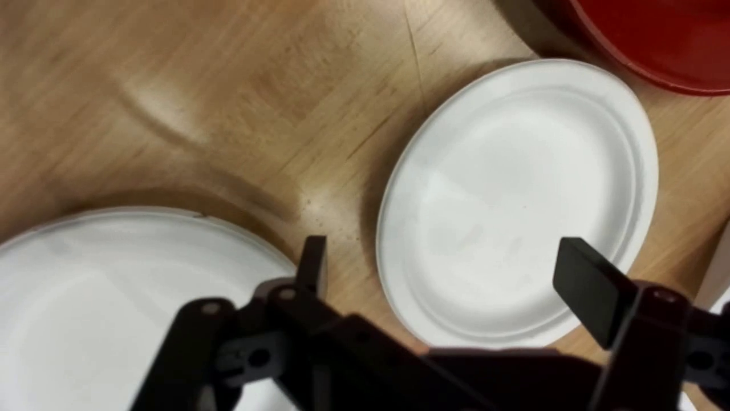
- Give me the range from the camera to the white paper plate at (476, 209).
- about 8.1 in
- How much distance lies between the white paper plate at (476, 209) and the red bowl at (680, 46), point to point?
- about 4.4 in
